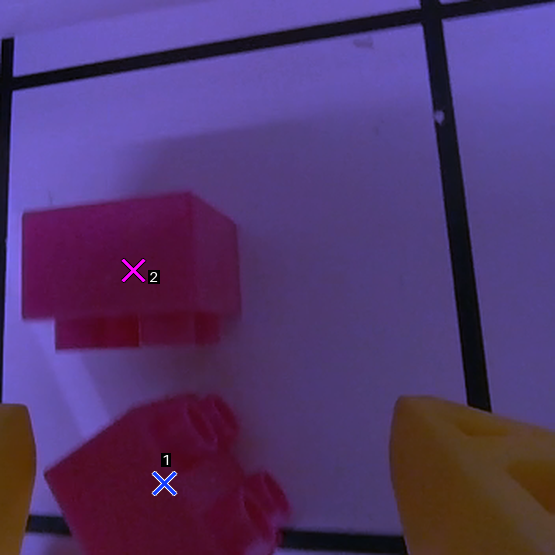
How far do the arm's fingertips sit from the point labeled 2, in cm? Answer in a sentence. That's about 2.8cm.
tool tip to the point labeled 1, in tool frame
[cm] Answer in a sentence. Move the gripper 0.7cm left, 0.6cm down and 0.4cm back.
